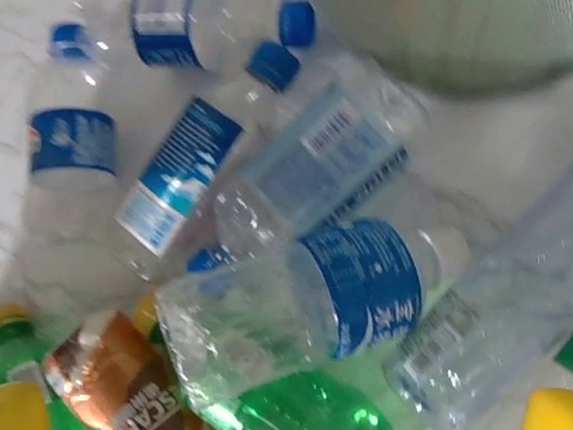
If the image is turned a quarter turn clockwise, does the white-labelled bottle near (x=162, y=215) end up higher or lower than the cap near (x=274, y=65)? higher
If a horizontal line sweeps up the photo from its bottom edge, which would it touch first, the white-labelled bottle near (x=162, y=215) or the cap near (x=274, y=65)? the white-labelled bottle
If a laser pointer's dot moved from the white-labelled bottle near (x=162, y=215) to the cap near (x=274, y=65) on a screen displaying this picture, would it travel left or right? right
